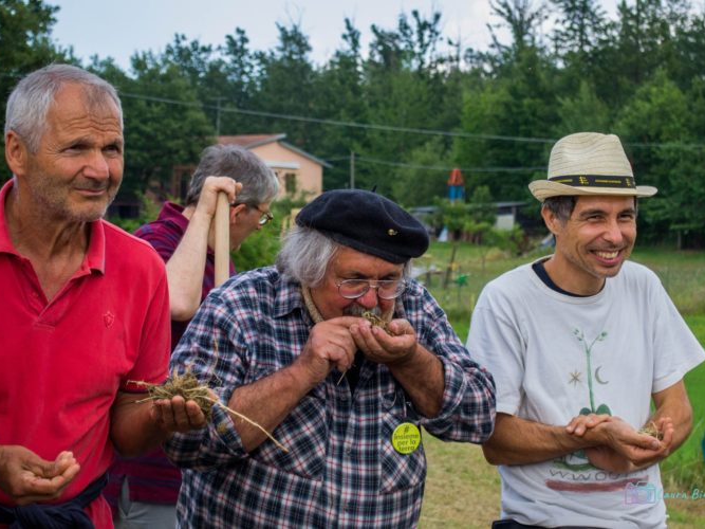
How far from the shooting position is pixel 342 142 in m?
78.8

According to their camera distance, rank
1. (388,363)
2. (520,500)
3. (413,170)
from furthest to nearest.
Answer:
1. (413,170)
2. (520,500)
3. (388,363)

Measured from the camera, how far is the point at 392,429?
306cm

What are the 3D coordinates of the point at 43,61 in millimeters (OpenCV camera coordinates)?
(-9341, -6128, 29298)

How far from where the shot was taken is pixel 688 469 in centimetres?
778

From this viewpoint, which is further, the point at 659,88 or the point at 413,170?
the point at 413,170

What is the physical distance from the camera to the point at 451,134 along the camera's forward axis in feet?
236

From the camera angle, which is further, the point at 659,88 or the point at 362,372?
the point at 659,88

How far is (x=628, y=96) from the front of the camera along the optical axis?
66.6 meters

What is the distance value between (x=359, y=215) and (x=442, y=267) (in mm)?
34246

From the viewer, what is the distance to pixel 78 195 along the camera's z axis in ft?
8.87

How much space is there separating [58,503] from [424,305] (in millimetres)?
1341

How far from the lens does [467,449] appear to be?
31.6 ft

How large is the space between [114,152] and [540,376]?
1.72 m

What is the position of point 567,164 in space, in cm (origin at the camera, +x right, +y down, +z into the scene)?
(84, -39, 375)

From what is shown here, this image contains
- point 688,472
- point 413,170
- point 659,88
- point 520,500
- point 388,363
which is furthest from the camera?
point 413,170

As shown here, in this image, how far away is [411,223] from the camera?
3066mm

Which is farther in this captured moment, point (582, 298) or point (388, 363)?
point (582, 298)

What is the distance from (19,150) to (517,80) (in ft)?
224

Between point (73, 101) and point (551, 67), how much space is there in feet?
233

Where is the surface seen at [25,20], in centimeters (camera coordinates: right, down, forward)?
(-993, -741, 2945)

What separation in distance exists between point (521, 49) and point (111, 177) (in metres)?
72.9

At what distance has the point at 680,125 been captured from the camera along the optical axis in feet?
184
